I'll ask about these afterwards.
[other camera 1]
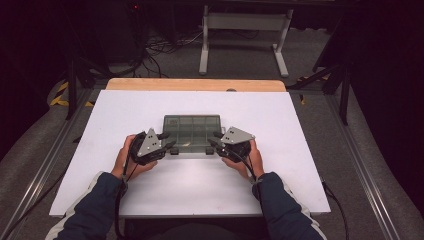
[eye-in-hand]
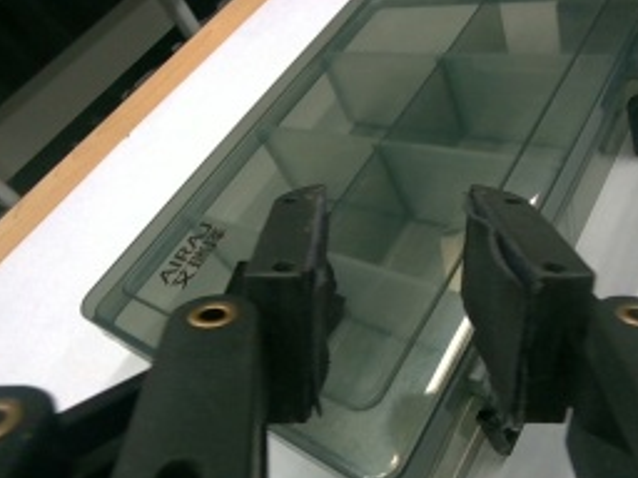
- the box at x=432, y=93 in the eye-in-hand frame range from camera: 20.4 centimeters
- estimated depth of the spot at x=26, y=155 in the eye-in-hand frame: 157.9 centimeters
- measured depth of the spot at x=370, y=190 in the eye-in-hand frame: 18.9 centimeters
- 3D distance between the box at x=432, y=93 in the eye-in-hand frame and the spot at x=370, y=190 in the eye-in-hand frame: 4.8 centimeters
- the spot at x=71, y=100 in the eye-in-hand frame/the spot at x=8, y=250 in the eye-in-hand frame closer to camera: the spot at x=8, y=250 in the eye-in-hand frame
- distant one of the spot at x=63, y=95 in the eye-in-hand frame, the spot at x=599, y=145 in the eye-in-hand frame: the spot at x=63, y=95 in the eye-in-hand frame
